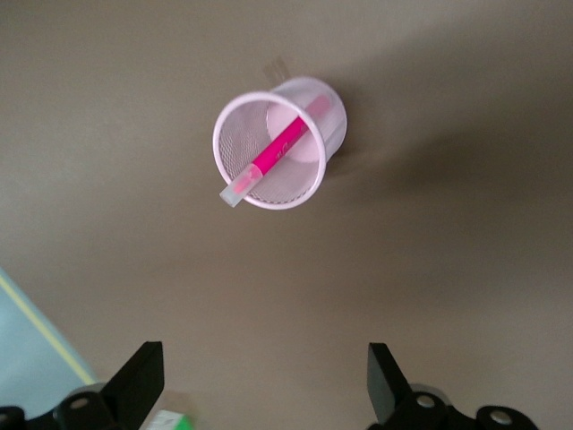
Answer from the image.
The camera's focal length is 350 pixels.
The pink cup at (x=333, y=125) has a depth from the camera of 27.7cm.
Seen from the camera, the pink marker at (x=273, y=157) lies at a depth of 27.8cm.
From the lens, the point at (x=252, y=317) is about 49.7cm away.
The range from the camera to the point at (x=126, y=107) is 38.9cm.
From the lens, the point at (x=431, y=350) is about 41.8cm away.
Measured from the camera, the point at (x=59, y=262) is 59.9cm away.
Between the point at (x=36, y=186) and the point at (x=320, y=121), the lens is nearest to the point at (x=320, y=121).
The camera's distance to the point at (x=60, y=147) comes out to 45.6cm.
